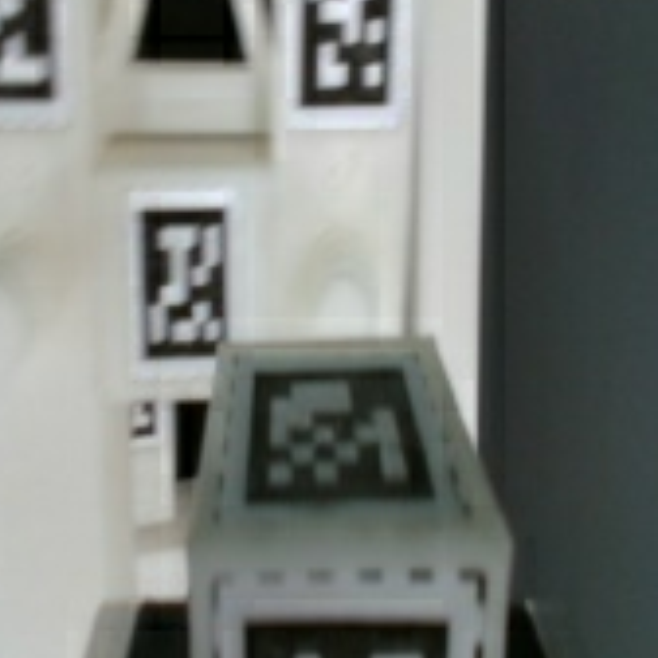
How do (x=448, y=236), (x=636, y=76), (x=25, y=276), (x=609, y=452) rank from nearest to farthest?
(x=25, y=276), (x=448, y=236), (x=636, y=76), (x=609, y=452)

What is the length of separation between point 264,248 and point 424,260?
9.1 cm

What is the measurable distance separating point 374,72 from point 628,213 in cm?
15.7

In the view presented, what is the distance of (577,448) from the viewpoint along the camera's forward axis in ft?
0.874

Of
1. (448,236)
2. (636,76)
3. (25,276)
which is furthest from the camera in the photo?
(636,76)

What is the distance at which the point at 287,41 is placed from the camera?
0.425 feet

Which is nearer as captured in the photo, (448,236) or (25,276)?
(25,276)

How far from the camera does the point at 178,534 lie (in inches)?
8.85

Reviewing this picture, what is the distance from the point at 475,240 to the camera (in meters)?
0.214

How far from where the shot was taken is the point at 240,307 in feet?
0.457

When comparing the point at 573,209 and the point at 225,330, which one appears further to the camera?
the point at 573,209

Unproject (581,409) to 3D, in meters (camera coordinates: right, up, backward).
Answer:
(0.104, -0.019, -0.263)

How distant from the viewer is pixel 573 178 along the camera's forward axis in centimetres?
24.3

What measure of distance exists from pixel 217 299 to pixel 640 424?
202 millimetres

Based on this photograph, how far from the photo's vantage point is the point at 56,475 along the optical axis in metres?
0.141

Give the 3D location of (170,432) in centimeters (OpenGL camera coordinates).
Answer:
(-5.8, -2.1, -22.4)

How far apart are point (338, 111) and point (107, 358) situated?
0.061 meters

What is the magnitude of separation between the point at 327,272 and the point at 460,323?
0.311 ft

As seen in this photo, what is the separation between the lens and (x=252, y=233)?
13.7cm

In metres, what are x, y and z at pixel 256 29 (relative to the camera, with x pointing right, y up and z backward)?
(-0.016, 0.038, -0.137)

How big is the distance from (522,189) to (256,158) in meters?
0.140

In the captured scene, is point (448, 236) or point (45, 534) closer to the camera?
point (45, 534)

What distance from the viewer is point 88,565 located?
5.74 inches
